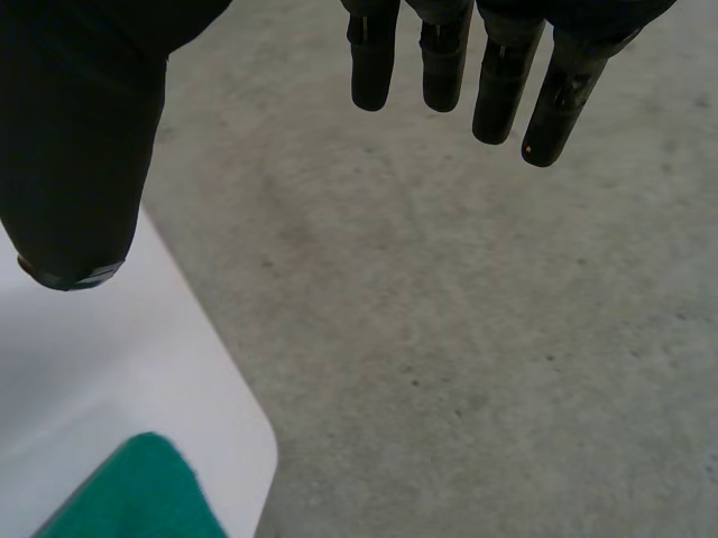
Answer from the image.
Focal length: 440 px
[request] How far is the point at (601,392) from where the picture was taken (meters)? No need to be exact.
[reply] 0.58 meters
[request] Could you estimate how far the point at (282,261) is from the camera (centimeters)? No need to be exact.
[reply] 57 centimeters
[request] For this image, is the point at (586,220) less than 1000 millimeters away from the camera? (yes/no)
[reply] yes
